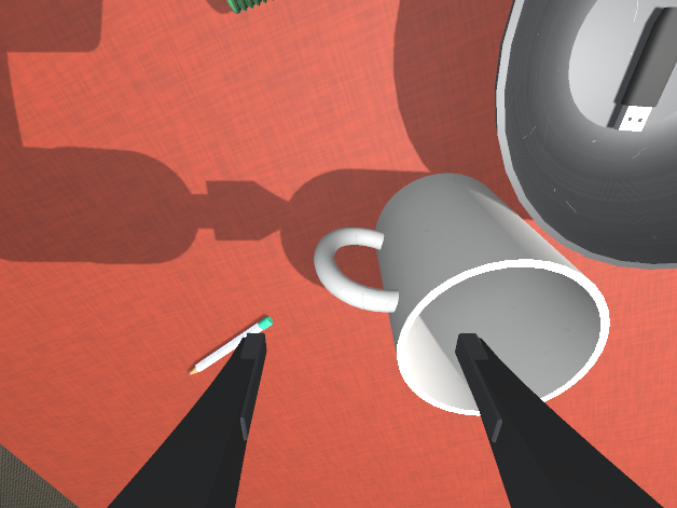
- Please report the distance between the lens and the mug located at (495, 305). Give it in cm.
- ~21.4 cm
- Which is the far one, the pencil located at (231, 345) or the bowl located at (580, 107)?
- the pencil
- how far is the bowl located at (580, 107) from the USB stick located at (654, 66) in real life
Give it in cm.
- ~3.2 cm
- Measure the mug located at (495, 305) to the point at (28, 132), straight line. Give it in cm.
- ~28.3 cm
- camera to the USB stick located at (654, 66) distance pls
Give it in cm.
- ~18.2 cm
